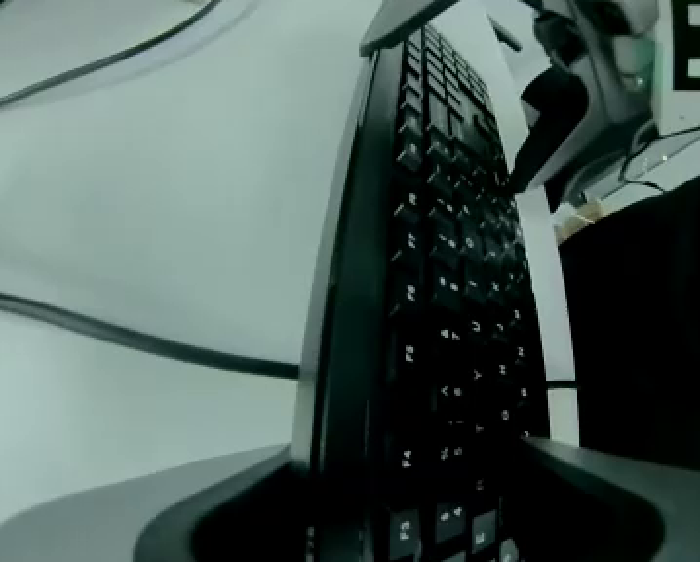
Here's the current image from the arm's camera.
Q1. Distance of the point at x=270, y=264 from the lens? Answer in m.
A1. About 0.137 metres.

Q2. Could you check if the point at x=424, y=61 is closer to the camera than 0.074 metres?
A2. No

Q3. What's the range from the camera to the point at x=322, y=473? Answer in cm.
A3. The depth is 7.0 centimetres.

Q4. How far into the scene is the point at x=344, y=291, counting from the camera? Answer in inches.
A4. 3.7 inches from the camera.

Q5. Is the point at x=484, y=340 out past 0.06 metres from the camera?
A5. Yes

